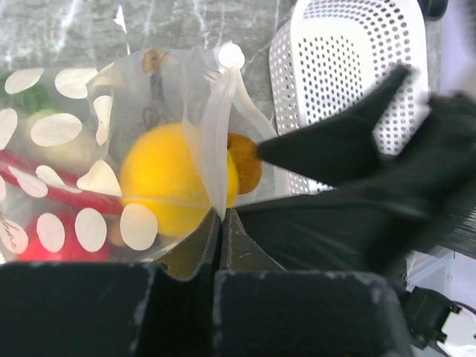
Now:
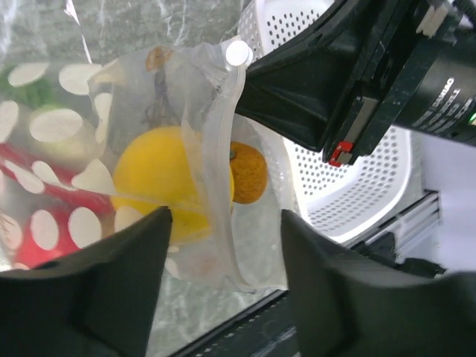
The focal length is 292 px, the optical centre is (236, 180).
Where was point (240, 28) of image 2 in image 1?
[273, 48]
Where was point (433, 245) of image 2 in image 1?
[446, 278]
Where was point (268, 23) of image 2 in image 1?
[299, 44]
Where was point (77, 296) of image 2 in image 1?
on the gripper
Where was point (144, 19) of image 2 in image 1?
[185, 32]
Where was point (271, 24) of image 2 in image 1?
[302, 46]
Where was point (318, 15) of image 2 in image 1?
[348, 41]
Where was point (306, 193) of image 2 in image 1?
hidden
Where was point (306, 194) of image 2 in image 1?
hidden
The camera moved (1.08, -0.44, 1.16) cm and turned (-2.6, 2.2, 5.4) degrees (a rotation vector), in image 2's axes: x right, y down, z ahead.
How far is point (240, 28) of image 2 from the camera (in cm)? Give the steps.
Match in image 1: (273, 48)
Lens distortion: small
Without the rotation = (273, 48) rotated by (2.6, -2.2, -5.4) degrees = (249, 30)
Shift in x = 249 - 240 = 9 px, too small to triangulate
Depth ≈ 34.8 cm
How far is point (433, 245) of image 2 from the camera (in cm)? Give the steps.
Match in image 1: (446, 278)
Lens distortion: small
Without the rotation = (446, 278) rotated by (2.6, -2.2, -5.4) degrees = (434, 242)
Shift in y = 242 - 245 = -3 px, too small to triangulate
Depth ≈ 71.1 cm
